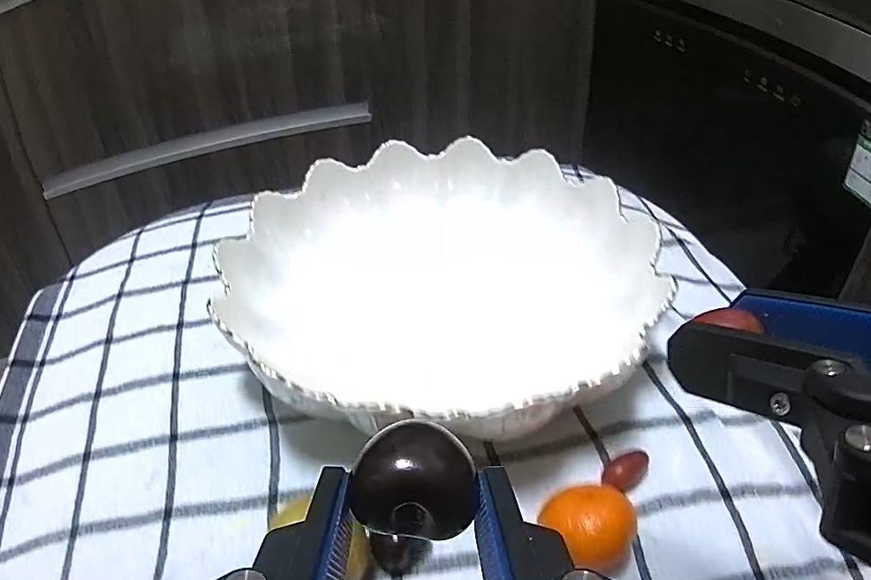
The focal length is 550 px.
### For the slowest grab of the small red fruit located at <624, 469>, should the gripper parked at the right or left edge of the picture be used?
left

### From the camera's view, does putting your hand on the left side of the small red fruit located at <624, 469> and pushing move the small red fruit located at <624, 469> toward the dark purple plum?
no

### A rangefinder aimed at the small red fruit located at <624, 469> accidentally measured the dark purple plum instead. Is the resulting reading for the small red fruit located at <624, 469> too high or too low?
too low

